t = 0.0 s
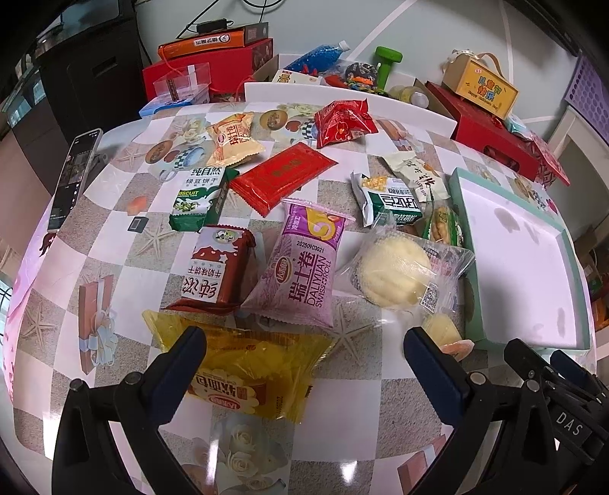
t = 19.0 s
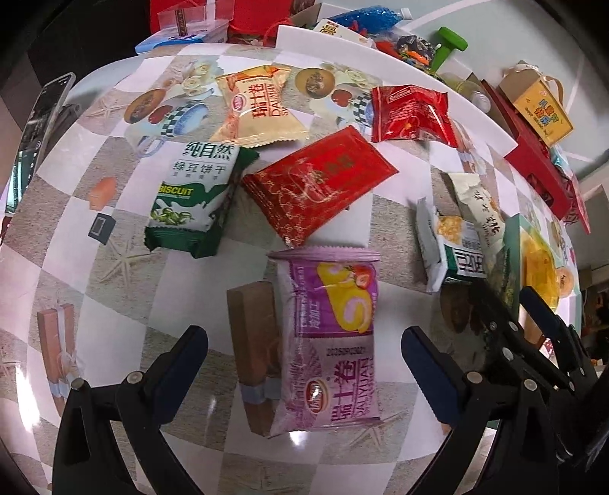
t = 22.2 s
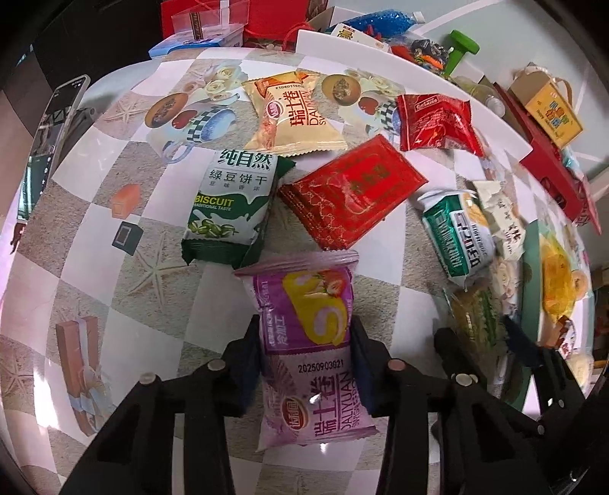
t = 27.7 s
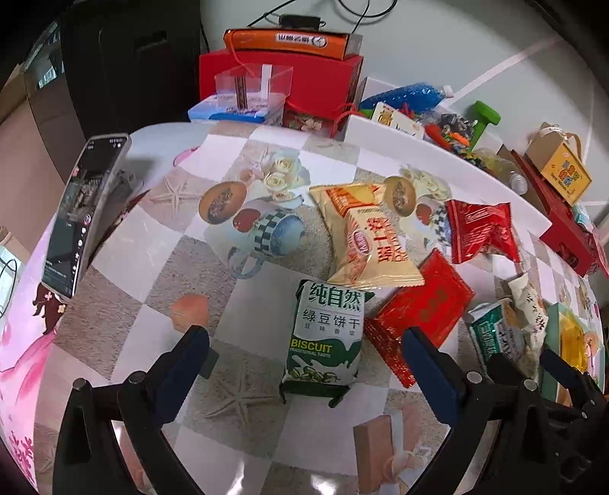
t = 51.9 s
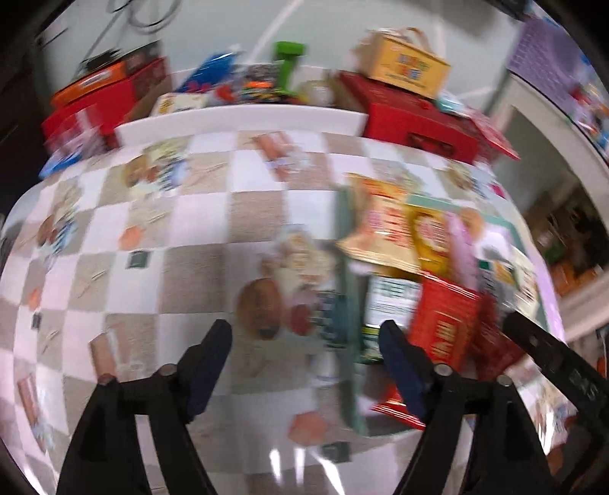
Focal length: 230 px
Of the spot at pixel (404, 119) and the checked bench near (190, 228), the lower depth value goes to the checked bench near (190, 228).
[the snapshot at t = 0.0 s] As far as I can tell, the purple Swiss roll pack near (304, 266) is sixteen centimetres from the camera.
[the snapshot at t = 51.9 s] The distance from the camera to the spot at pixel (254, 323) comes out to eighteen centimetres.
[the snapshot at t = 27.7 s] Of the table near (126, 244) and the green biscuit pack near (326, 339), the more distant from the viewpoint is the table.
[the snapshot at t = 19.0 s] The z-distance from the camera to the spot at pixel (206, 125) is sixteen centimetres.
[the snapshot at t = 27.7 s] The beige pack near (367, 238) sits fifteen centimetres from the camera.
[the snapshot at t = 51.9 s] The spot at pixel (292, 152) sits twenty-eight centimetres from the camera.
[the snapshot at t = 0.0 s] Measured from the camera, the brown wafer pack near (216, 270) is sixteen centimetres away.
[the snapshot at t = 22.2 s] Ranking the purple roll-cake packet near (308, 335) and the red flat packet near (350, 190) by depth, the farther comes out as the red flat packet.
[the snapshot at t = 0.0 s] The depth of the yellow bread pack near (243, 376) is eleven centimetres.
